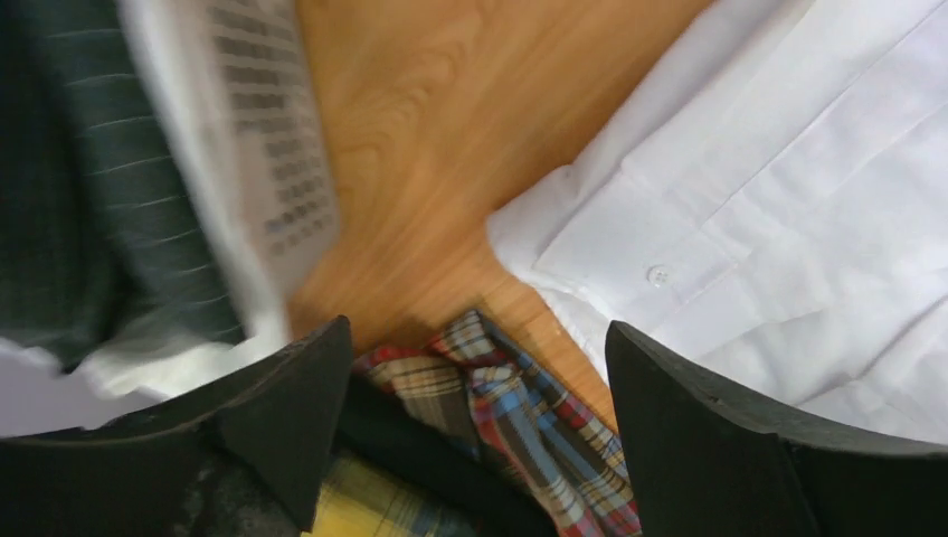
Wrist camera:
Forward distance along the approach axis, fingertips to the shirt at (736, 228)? 2.5 inches
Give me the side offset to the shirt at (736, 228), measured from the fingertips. 4.3 inches to the right
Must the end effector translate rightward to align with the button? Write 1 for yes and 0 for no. 1
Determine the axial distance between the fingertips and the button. 2.3 inches
